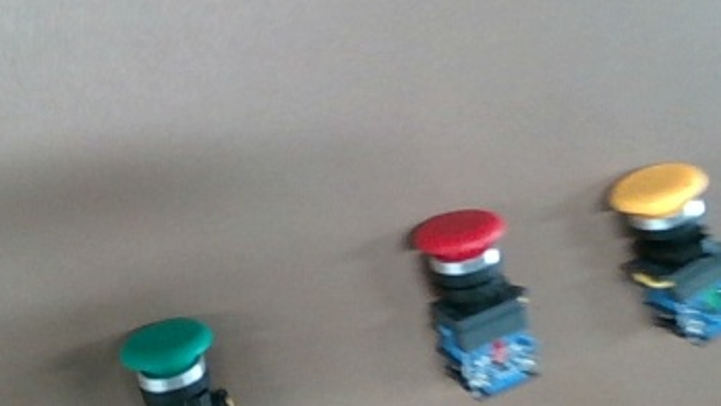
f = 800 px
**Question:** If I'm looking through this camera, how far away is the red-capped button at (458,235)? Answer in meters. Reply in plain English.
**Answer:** It's 0.347 m away.

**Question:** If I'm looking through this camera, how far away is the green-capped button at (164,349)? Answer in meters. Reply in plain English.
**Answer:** It's 0.328 m away.

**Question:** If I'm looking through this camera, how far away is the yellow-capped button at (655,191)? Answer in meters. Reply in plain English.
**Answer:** It's 0.363 m away.

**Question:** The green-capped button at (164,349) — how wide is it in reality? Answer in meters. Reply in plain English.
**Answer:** About 0.038 m across.

